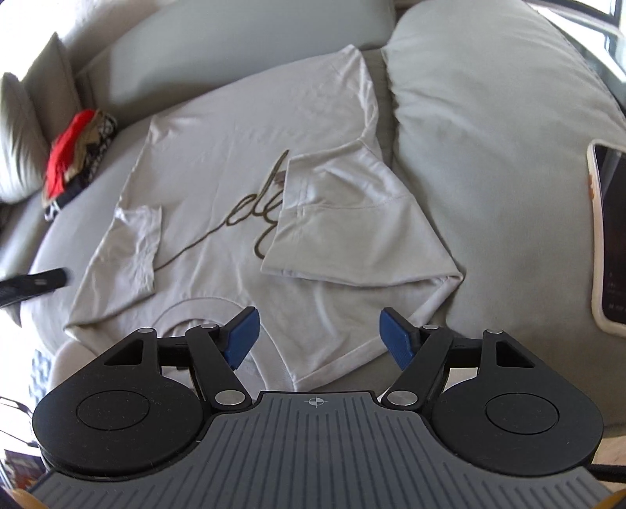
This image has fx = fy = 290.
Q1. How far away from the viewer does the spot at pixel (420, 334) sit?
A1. 9.4 centimetres

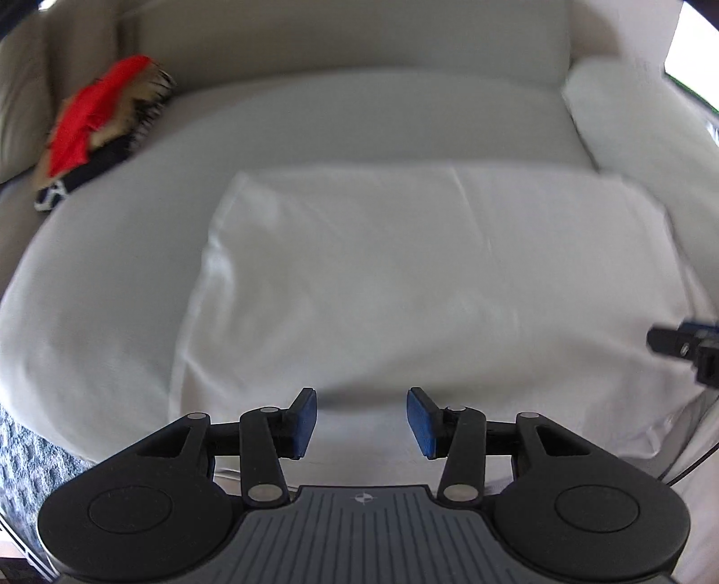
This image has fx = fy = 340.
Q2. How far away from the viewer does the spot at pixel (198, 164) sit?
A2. 31.9 centimetres

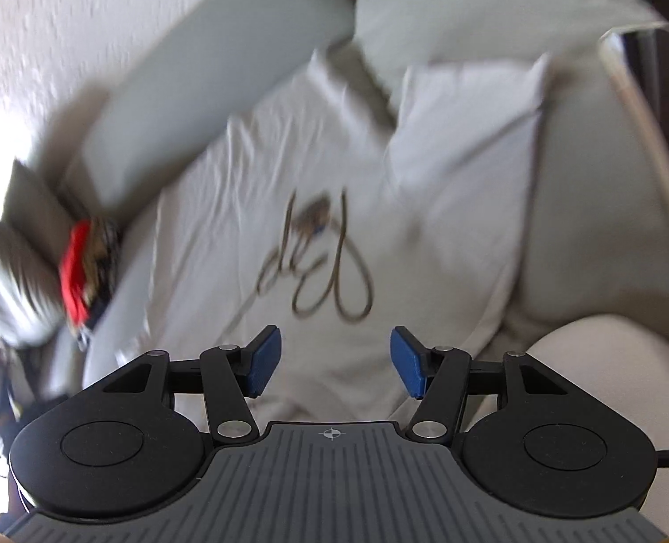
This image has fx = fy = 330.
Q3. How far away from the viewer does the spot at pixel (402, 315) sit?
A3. 22.2 centimetres

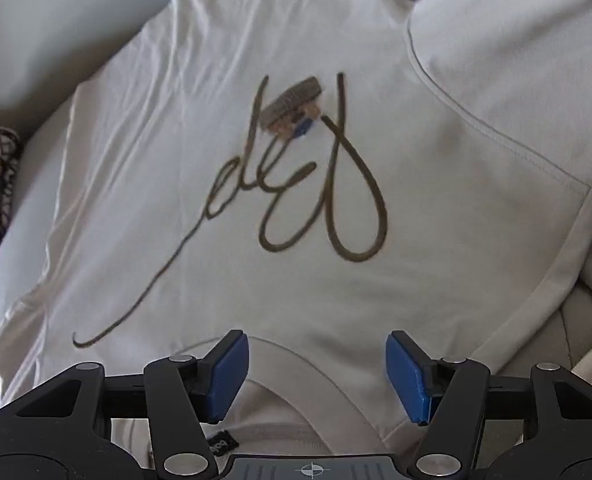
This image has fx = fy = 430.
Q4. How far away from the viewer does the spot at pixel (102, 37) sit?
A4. 59.0 centimetres

